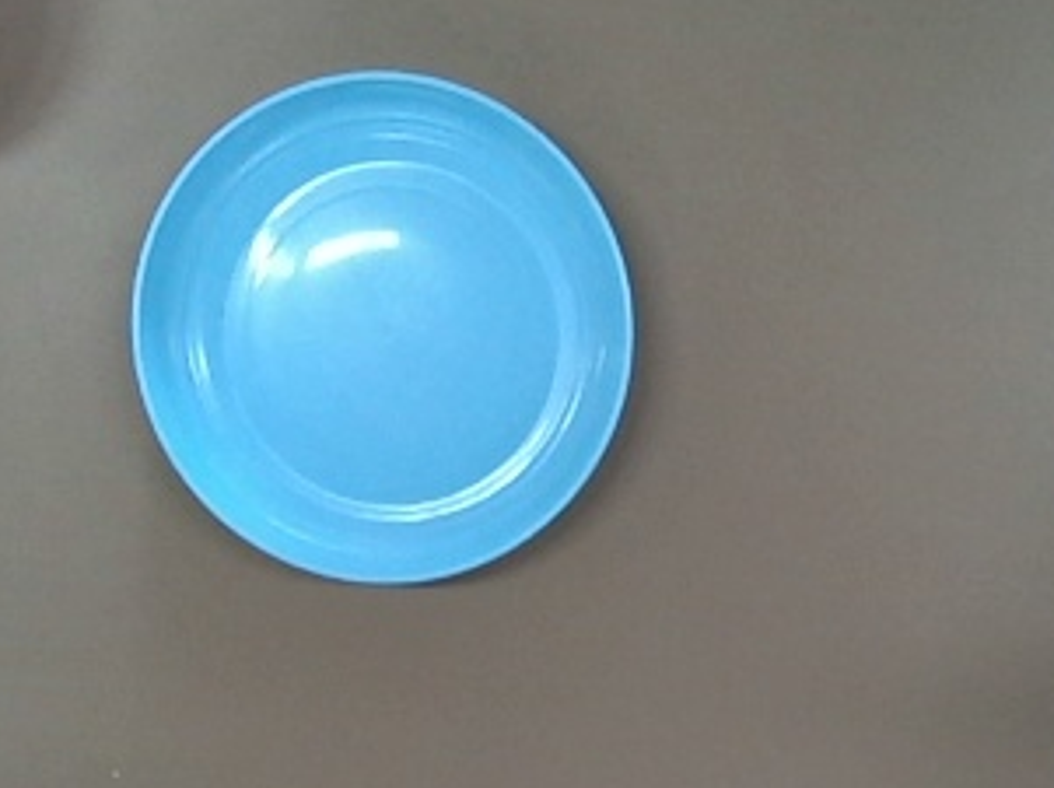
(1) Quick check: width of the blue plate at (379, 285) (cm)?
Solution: 20.0 cm.
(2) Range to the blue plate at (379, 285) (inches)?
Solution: 21.8 in.
